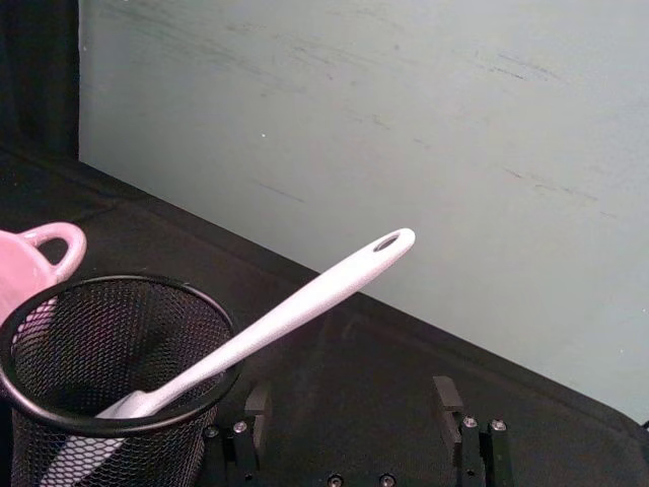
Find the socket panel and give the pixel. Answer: I can't see the socket panel here.
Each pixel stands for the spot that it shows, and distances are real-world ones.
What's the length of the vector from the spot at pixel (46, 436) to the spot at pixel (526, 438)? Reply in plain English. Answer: The spot at pixel (526, 438) lies at a distance from the spot at pixel (46, 436) of about 33.7 centimeters.
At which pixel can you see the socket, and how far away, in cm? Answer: I can't see the socket here.
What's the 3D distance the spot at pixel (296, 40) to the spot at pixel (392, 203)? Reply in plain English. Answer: A straight line from the spot at pixel (296, 40) to the spot at pixel (392, 203) would be 32.0 centimeters long.
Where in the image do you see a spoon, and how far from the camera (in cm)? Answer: (305, 303), 15.1 centimeters
